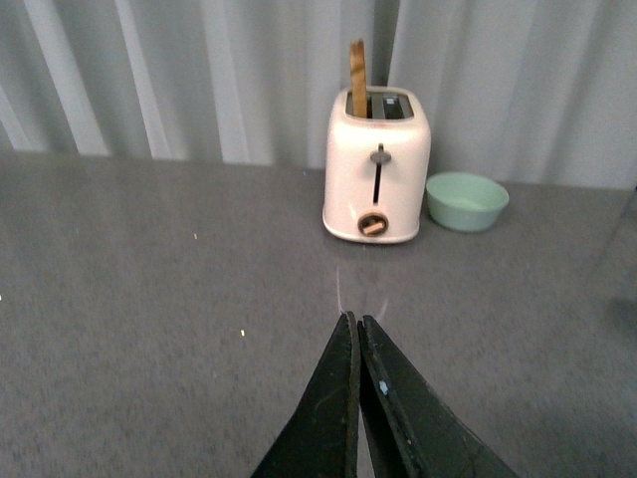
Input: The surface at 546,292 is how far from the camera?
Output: 47.6 cm
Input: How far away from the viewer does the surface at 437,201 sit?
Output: 57.6 cm
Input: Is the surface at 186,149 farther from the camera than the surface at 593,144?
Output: Yes
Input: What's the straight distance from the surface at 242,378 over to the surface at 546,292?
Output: 36.9 cm
